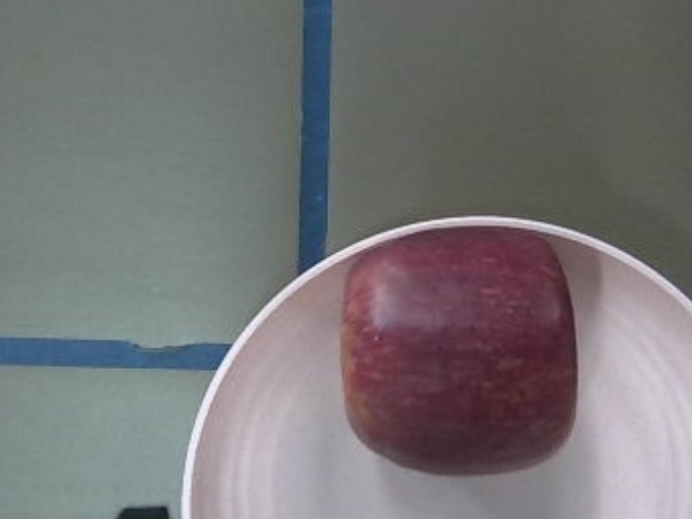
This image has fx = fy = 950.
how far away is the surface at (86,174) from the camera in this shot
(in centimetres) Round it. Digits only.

34

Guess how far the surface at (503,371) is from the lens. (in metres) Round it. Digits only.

0.25

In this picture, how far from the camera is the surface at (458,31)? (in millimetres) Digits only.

328

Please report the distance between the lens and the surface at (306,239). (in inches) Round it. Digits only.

13

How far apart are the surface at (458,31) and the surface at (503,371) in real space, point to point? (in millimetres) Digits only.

131

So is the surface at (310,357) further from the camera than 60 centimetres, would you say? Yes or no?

no

